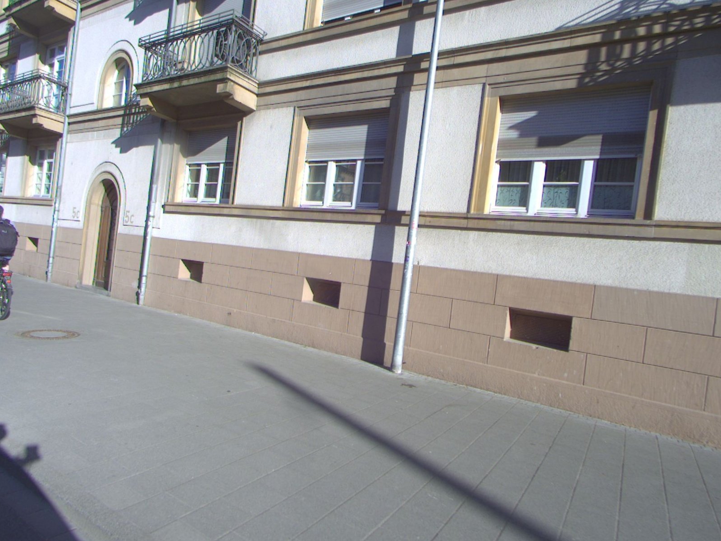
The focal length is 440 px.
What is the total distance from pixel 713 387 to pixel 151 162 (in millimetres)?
11310

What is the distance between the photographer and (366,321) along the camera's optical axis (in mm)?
7240

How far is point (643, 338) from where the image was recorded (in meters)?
5.18

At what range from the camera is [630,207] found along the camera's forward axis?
5.66 metres

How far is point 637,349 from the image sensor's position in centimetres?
521

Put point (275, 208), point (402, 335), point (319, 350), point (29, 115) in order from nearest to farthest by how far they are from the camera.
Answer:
point (402, 335) < point (319, 350) < point (275, 208) < point (29, 115)

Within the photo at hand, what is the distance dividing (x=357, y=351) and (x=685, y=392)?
436cm

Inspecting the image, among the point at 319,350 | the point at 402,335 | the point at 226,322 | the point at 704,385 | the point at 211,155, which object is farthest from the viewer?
the point at 211,155

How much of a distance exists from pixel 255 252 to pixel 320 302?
1678mm

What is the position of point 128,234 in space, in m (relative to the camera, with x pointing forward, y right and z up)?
(11.11, -5.76, 0.86)

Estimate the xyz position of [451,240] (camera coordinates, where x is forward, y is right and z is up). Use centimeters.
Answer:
(653, 134, 41)

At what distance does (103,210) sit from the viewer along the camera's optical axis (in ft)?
40.6

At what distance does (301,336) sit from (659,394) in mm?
5312

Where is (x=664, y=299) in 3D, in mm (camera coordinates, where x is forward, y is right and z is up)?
(5097, 3501, -317)

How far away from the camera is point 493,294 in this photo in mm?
6155

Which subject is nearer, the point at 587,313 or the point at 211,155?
the point at 587,313

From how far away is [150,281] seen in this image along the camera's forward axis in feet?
34.4

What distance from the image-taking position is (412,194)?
22.8 ft

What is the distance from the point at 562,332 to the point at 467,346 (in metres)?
1.27

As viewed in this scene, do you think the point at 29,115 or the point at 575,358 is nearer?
the point at 575,358

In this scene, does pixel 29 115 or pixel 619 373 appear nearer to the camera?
pixel 619 373

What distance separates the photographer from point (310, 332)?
7.82 m

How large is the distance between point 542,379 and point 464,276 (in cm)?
169
